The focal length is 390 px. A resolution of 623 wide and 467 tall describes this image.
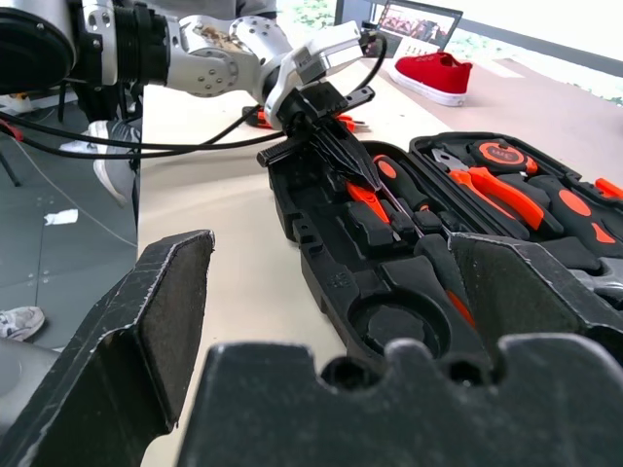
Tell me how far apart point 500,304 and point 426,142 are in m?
0.351

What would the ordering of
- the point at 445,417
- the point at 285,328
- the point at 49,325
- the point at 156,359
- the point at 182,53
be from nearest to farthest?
the point at 445,417 → the point at 156,359 → the point at 285,328 → the point at 182,53 → the point at 49,325

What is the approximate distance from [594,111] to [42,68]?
755 millimetres

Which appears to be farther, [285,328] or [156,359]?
[285,328]

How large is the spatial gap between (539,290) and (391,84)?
2.124 ft

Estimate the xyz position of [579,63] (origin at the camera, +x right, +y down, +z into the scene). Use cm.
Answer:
(54.7, -33.7, 76.5)

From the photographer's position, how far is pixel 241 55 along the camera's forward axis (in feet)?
1.075

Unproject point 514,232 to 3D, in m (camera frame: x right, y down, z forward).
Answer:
(0.156, 0.001, 0.287)

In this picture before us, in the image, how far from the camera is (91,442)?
5.5 centimetres

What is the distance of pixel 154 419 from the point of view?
0.221 feet

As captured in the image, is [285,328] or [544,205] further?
[544,205]

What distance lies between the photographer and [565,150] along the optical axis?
0.492 meters

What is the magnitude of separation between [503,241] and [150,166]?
0.364 m

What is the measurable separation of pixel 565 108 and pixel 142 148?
65.3cm

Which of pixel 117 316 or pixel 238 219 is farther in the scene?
pixel 238 219

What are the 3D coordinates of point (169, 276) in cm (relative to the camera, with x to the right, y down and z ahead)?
(-2.5, 0.8, 7.0)

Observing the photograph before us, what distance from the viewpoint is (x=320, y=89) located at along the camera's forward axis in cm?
32.8

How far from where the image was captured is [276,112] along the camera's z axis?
33.7 centimetres

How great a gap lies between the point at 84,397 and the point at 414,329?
0.198m

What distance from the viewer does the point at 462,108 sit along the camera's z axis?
23.60 inches

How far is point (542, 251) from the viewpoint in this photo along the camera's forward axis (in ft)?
0.242

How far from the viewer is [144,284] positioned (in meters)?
0.065

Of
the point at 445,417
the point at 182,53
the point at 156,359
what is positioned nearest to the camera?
the point at 445,417
